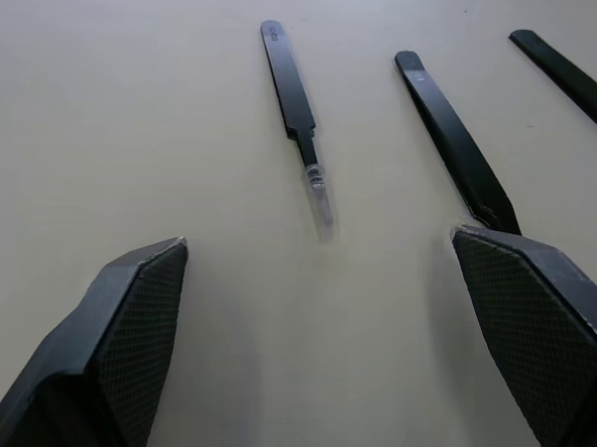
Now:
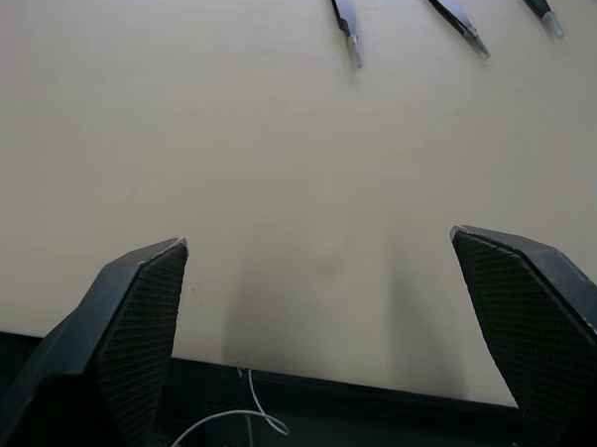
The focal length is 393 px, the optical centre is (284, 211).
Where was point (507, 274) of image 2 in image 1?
on the gripper
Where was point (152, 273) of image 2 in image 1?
on the gripper
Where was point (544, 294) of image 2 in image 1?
on the gripper
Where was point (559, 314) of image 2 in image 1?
on the gripper
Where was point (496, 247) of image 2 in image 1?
on the gripper
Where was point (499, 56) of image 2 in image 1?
out of view
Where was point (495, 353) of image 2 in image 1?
on the gripper
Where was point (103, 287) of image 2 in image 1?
on the gripper
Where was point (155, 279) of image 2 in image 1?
on the gripper
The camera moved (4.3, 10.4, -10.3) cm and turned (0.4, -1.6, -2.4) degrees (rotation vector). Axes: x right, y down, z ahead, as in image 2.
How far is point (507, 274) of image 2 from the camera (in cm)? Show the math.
Same point in image 1: it moves with the camera, so can't triangulate
Estimated depth ≈ 7.6 cm
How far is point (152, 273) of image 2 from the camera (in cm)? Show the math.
Same point in image 1: it moves with the camera, so can't triangulate
Estimated depth ≈ 7.5 cm
